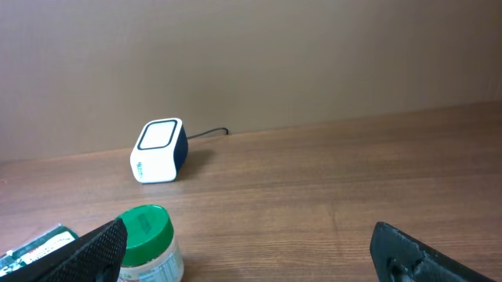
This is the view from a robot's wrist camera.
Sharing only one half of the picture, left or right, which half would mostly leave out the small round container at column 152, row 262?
right
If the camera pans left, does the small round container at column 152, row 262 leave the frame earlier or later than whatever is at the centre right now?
later
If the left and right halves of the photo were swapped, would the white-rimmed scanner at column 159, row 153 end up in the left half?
no
